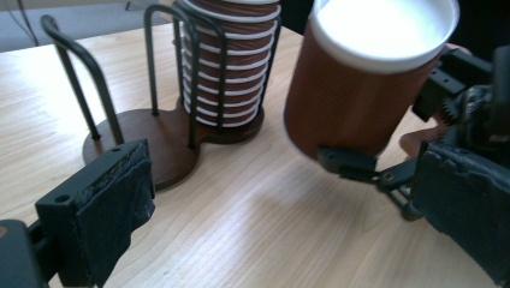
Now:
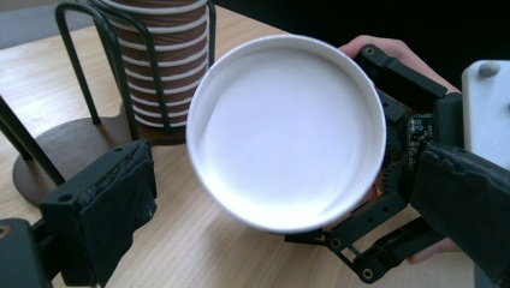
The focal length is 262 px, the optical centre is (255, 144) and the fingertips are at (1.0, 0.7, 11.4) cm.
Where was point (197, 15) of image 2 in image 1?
[268, 26]
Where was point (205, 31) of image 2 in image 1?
[269, 42]
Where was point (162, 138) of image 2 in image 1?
[213, 136]
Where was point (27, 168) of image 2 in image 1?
[94, 146]
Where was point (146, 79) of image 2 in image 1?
[212, 80]
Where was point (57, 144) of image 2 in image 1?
[119, 129]
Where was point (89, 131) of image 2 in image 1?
[146, 121]
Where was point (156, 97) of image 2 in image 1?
[217, 97]
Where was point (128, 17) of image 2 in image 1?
[210, 22]
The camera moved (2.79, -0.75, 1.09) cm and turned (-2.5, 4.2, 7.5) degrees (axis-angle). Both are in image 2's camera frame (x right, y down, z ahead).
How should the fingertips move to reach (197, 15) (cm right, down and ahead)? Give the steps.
Same point in image 1: (268, 26)
Lens distortion: small
Corrected for the turn = (268, 26) rotated by (2.5, -4.2, -7.5) degrees = (232, 12)
Disparity in x = 232 − 197 = 35 px
Pixels from centre = 232 − 255 = -23 px
Depth = (focal length × move right − pixels from centre × move ahead) / disparity = (262 × 2.79 − (-23) × 1.09) / 35 = (730.98 − (-25.07)) / 35 = 756.05 / 35 = 21.6 cm
Right of the camera ≈ -4.8 cm
Down from the camera ≈ -10.8 cm
Offset = (right, down, depth) − fingertips = (-4.8, -10.8, 21.6) − (1.0, 0.7, 11.4) = (-5.8, -11.5, 10.2) cm
Between the fingers? no
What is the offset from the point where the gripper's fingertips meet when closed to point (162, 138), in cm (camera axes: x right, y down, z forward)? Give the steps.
Same point in image 1: (213, 136)
Lens distortion: small
Corrected for the turn = (213, 136) rotated by (2.5, -4.2, -7.5) degrees = (192, 131)
Disparity in x = 192 − 162 = 30 px
Pixels from centre = 192 − 255 = -63 px
Depth = (focal length × move right − pixels from centre × move ahead) / disparity = (262 × 2.79 − (-63) × 1.09) / 30 = (730.98 − (-68.67)) / 30 = 799.65 / 30 = 26.7 cm
Right of the camera = (x − centre x) × depth / focal length = (162 − 255) × 26.7 / 262 = -9.5 cm
Down from the camera = (y − centre y) × depth / focal length = (138 − 144) × 26.7 / 262 = -0.6 cm
Offset = (right, down, depth) − fingertips = (-9.5, -0.6, 26.7) − (1.0, 0.7, 11.4) = (-10.5, -1.3, 15.3) cm
Between the fingers? no
